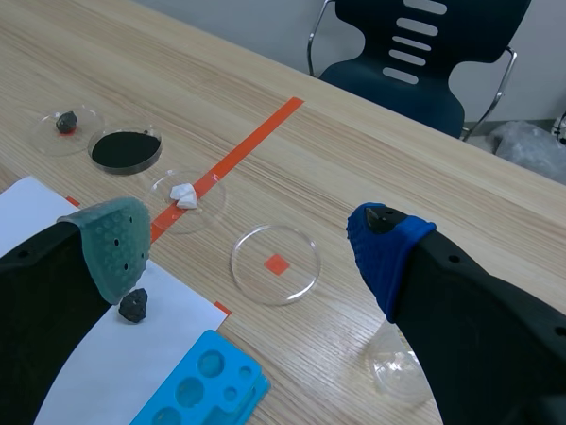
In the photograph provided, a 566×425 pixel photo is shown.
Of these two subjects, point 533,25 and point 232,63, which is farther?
point 533,25

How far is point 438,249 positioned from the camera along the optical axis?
94 millimetres

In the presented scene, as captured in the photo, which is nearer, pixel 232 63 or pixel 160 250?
pixel 160 250

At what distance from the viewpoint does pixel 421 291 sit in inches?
3.80

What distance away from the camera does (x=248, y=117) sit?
0.518 meters

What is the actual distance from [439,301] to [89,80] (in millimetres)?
604

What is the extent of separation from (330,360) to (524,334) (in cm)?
28.8

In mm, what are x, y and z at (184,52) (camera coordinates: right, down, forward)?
(-163, -265, 604)

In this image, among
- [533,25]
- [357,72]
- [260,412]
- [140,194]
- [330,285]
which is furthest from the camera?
[533,25]

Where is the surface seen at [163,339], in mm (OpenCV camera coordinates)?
(-107, 114, 333)

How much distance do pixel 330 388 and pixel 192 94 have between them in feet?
1.409

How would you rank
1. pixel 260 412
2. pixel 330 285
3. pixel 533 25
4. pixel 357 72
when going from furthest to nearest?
pixel 533 25, pixel 357 72, pixel 330 285, pixel 260 412

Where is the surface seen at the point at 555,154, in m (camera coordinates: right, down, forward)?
(1.034, -0.221, 1.378)

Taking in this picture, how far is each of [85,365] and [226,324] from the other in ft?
0.404

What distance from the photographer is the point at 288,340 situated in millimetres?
340

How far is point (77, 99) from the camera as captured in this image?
0.519 m

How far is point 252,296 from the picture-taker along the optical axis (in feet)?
1.190

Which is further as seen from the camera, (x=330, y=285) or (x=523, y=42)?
(x=523, y=42)

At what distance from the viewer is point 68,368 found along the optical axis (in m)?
0.313

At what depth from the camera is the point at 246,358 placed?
26.0 cm

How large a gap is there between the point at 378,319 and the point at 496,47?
0.829m

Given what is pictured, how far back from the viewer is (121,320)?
34.1 centimetres

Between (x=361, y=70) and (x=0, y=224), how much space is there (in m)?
0.980
